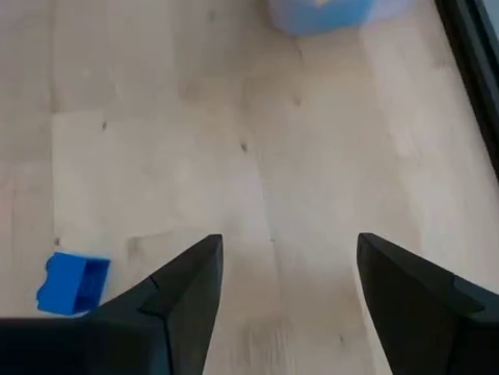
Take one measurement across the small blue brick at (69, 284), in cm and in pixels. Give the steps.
True size ≈ 3.4 cm
Edges: (44, 281), (103, 288)
Size in the image = √((103 − 44)² + (288 − 281)²) = 59 px
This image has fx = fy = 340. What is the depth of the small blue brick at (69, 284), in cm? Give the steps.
Depth = focal length × true size / size in the image = 340 × 3.4 / 59 = 19.6 cm
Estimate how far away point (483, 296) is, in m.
0.066
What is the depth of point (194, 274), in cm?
7.6
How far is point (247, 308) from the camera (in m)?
0.210
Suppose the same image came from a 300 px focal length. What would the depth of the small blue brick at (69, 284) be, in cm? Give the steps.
Depth = focal length × true size / size in the image = 300 × 3.4 / 59 = 17.3 cm
